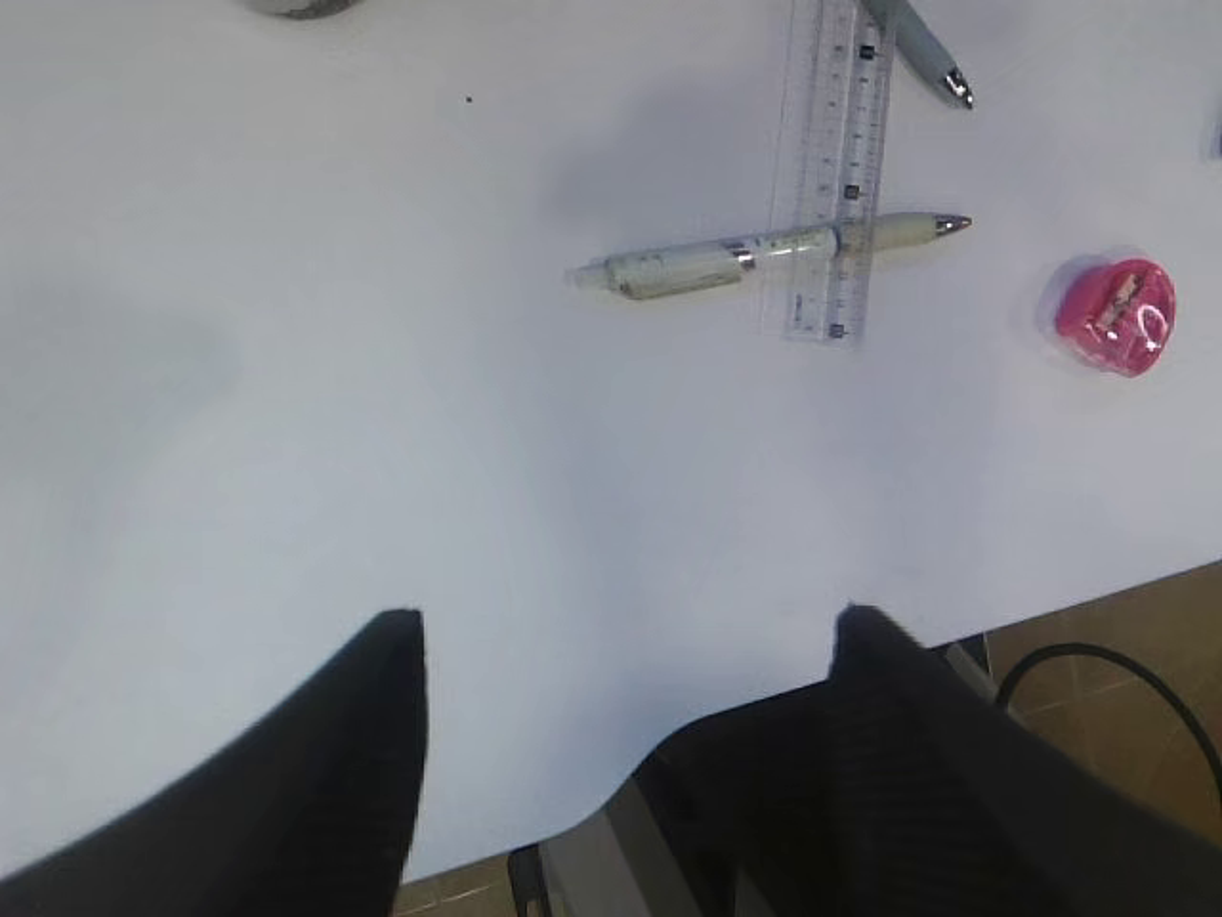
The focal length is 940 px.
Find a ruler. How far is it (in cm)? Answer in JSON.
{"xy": [842, 52], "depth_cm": 34.5}
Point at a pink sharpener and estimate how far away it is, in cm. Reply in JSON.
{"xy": [1117, 310], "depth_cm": 35.3}
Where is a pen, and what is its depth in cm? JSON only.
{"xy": [701, 266], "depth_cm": 33.3}
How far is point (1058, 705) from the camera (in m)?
1.191
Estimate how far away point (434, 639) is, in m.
0.325
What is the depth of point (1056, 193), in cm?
36.2
